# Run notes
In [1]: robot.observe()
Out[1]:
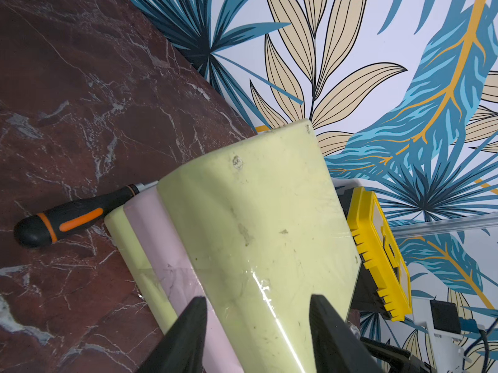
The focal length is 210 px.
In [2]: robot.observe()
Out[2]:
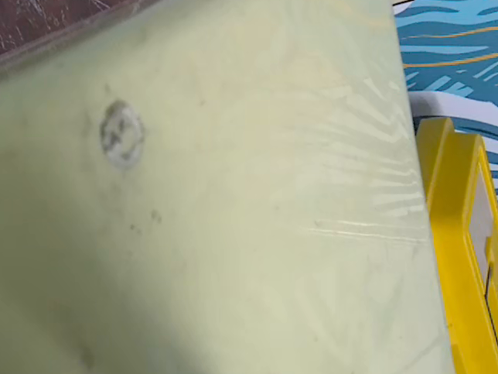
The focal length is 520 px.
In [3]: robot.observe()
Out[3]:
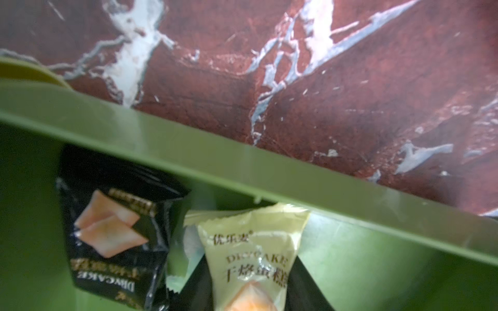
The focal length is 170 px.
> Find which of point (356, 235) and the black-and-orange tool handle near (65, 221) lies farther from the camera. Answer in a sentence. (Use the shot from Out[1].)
Of point (356, 235) and the black-and-orange tool handle near (65, 221), the one farther from the camera is point (356, 235).
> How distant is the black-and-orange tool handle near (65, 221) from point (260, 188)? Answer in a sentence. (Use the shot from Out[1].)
The segment joining point (260, 188) and the black-and-orange tool handle near (65, 221) has a length of 21.7 cm.
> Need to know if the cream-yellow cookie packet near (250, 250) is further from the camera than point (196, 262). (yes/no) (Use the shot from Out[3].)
No.
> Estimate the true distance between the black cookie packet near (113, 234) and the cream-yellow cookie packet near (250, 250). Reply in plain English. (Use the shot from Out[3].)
Straight-line distance, the black cookie packet near (113, 234) to the cream-yellow cookie packet near (250, 250): 5.8 cm.
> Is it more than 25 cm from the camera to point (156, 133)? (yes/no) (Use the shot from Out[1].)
Yes.
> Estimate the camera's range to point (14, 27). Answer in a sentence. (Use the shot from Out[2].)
The depth of point (14, 27) is 32.5 cm.
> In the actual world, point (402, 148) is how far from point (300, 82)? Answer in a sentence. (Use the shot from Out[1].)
Point (300, 82) lies at a distance from point (402, 148) of about 32.4 cm.
